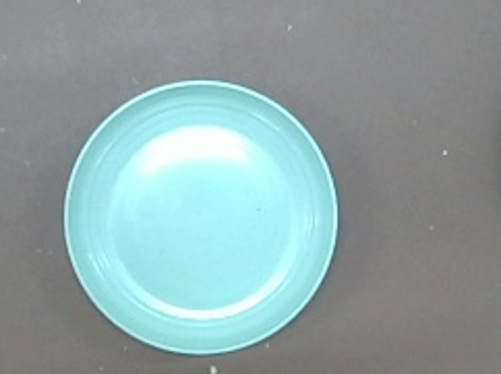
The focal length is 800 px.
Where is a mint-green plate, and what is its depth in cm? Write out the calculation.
Pixel: (199, 207)
Edges: (200, 81), (200, 354)
Apparent span = 354 - 81 = 273 px
Actual span: about 20.0 cm
Distance from the camera = focal length * actual span / apparent span = 800 * 20.0 / 273 = 58.6 cm
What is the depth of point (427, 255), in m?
0.613
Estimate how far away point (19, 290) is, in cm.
61.4
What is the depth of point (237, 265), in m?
0.605
